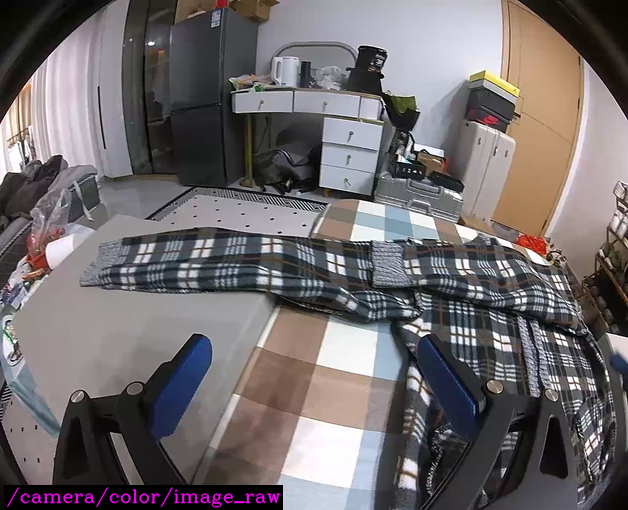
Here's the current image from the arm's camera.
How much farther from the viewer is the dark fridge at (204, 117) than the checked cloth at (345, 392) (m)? 1.095 meters
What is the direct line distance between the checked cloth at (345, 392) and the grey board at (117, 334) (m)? 0.254 meters
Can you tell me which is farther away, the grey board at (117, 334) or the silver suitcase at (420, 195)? the silver suitcase
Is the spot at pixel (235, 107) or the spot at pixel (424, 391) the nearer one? the spot at pixel (424, 391)
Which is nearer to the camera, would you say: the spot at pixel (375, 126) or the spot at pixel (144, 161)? the spot at pixel (375, 126)
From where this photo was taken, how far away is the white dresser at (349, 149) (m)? 1.284 meters
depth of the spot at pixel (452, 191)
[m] 1.046 meters
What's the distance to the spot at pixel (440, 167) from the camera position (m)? 1.135 meters
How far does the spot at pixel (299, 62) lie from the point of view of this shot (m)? 1.036 meters
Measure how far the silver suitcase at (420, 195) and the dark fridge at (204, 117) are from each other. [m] 1.479 meters
